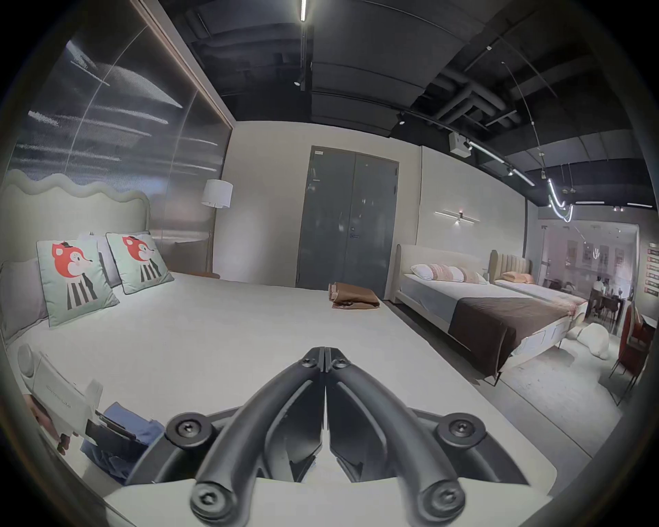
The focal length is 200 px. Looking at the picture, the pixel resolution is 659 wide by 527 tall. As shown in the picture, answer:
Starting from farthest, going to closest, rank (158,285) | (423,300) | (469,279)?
(469,279) > (423,300) > (158,285)

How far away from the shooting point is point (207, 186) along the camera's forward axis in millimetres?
1885

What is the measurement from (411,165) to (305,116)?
196.1 cm

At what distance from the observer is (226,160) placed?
258.2 centimetres

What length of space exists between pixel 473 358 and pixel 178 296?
221.7cm

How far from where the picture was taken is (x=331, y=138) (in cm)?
271.1

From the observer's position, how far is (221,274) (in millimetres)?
2777

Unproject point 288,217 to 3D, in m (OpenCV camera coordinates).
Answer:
(-0.609, -0.699, 2.819)

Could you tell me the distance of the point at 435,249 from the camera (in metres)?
2.943

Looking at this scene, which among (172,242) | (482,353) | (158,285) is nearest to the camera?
(158,285)

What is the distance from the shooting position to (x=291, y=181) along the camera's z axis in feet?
9.024

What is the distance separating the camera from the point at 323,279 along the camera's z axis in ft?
9.894

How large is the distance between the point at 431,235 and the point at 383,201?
105.5cm

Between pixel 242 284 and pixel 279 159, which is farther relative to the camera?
pixel 279 159

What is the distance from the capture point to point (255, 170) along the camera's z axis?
8.740 feet

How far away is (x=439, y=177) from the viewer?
2.964m

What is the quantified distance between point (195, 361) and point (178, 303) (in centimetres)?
48.6

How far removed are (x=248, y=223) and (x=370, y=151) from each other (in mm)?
2247

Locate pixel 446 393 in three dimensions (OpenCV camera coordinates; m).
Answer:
(0.321, 0.355, 0.396)

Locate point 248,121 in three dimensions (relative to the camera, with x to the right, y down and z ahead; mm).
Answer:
(-1362, -2412, 2527)

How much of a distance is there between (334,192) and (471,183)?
2836 millimetres

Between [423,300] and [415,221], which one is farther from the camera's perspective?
[415,221]

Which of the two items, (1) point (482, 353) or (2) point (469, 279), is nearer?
(1) point (482, 353)
